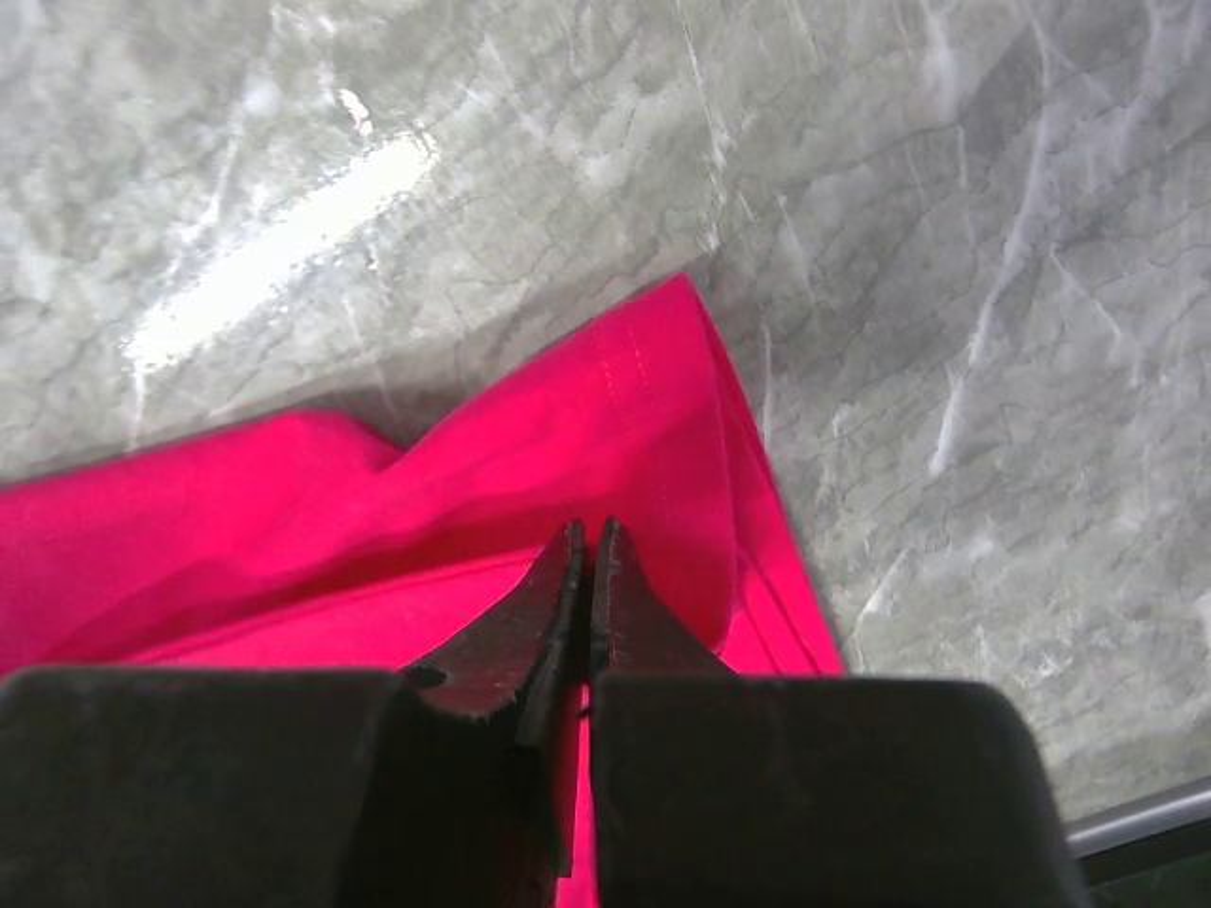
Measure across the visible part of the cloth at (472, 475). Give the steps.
Physical size ≈ 18.2 cm
Edge pixels: (63, 475), (771, 475)
Size in the image = 771 - 63 = 708 px
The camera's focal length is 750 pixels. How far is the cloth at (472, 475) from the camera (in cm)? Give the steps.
Depth = focal length * physical size / size in the image = 750 * 18.2 / 708 = 19.3 cm
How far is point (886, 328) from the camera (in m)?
0.17
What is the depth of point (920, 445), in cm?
18.1
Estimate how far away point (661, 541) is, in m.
0.18
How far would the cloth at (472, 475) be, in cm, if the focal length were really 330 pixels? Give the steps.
Depth = focal length * physical size / size in the image = 330 * 18.2 / 708 = 8.5 cm
